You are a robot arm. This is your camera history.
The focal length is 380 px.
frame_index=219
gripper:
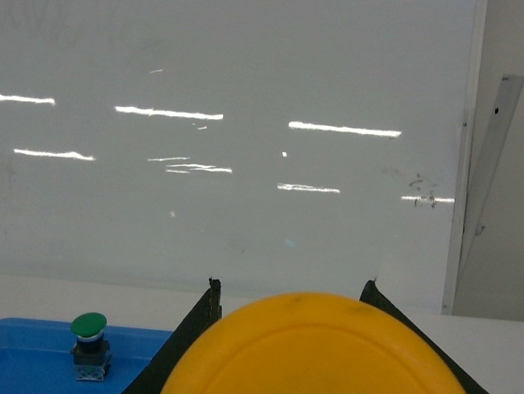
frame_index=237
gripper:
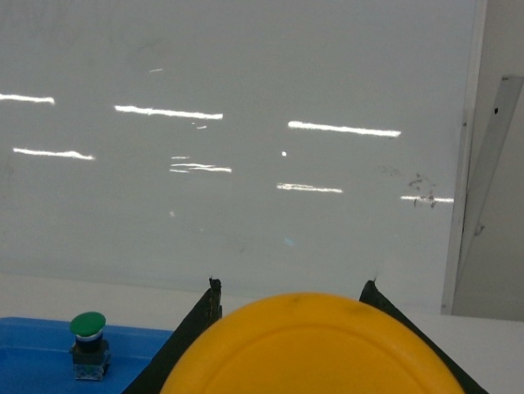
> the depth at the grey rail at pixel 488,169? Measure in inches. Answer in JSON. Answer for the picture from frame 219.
{"value_in": 24}
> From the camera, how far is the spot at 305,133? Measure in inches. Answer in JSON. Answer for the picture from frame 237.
{"value_in": 25}
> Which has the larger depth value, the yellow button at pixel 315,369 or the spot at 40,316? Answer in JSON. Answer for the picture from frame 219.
{"value": "spot at 40,316"}
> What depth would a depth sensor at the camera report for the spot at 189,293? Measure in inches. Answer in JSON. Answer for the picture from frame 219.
{"value_in": 24}
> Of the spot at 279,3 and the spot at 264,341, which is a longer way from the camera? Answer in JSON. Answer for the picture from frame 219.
{"value": "spot at 279,3"}
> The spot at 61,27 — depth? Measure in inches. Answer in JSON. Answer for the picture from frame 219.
{"value_in": 25}
